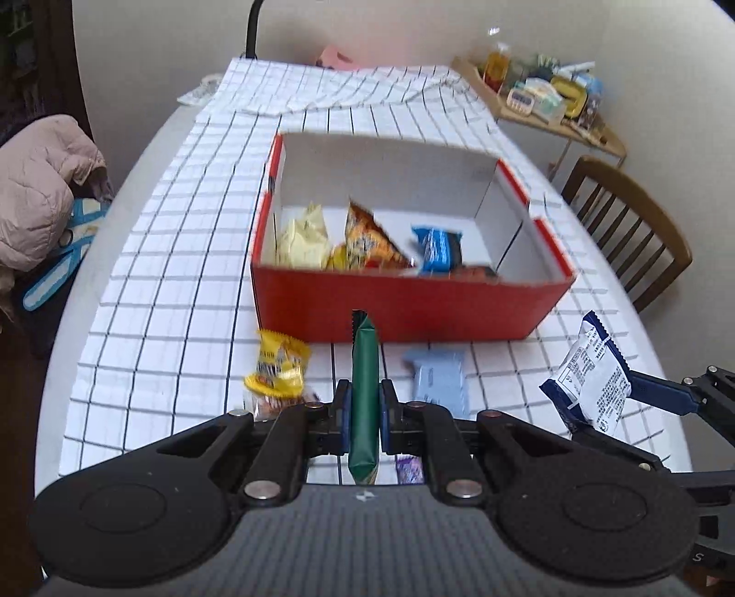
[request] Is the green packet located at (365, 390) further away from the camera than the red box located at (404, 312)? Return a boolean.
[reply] False
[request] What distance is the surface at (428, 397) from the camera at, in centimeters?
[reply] Close to 28.0 cm.
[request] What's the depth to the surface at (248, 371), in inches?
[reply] Looks like 11.4 in.
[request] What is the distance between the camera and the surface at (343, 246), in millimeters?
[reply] I'd say 313 mm.
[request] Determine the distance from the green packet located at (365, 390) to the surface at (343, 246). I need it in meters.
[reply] approx 0.202 m
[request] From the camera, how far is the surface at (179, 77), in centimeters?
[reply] That's 78.2 cm.
